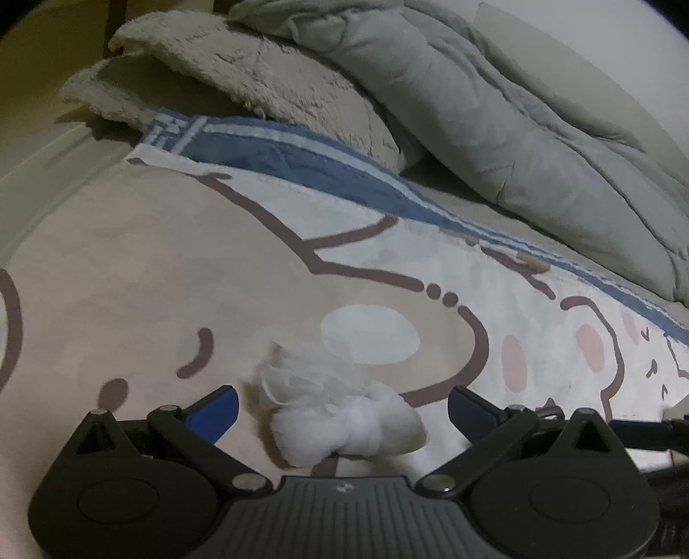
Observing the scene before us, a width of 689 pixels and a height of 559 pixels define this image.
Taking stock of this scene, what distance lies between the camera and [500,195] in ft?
1.302

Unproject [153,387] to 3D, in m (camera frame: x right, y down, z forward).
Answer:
(-0.098, 0.037, 0.142)

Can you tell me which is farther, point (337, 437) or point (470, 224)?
point (470, 224)

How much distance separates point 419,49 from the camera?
277 mm

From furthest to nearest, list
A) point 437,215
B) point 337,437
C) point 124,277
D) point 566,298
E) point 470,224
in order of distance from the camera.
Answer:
point 470,224, point 437,215, point 566,298, point 124,277, point 337,437

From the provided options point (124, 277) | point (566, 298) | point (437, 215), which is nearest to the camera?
point (124, 277)

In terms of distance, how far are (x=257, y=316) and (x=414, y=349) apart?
10.1cm

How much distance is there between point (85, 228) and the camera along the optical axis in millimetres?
165

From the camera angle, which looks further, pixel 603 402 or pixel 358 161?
pixel 358 161

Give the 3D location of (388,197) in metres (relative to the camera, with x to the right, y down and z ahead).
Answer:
(0.042, -0.113, 0.294)

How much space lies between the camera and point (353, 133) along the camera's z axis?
0.300m

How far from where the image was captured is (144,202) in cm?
20.2

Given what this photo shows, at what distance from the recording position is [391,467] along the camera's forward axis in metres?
0.155

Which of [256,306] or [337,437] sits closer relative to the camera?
[337,437]

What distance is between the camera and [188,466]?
68 millimetres

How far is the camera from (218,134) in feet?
0.863

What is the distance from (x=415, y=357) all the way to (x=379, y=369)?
28mm

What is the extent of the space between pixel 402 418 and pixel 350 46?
1.161 feet

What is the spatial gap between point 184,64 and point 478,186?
0.399 m

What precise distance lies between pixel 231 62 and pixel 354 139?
159mm

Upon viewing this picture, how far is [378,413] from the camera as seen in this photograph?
0.145 metres

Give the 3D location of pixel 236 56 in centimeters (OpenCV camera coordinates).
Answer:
(-11.1, -26.4, 23.5)

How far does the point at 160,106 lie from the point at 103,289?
0.862 ft
